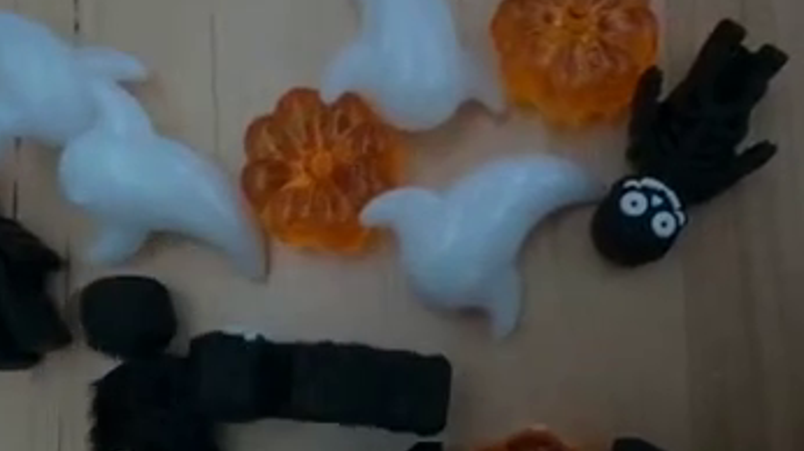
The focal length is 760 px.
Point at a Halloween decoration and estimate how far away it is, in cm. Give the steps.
Pixel: (691, 163)
Edges: (593, 220), (779, 51)
Apparent span = sqrt((779 - 593)**2 + (220 - 51)**2) = 251 px
True span ~ 3.3 cm
Distance from the camera = focal length * true span / apparent span = 760 * 3.3 / 251 = 10.0 cm
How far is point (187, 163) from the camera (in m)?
0.108
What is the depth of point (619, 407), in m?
0.108
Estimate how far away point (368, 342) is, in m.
0.109
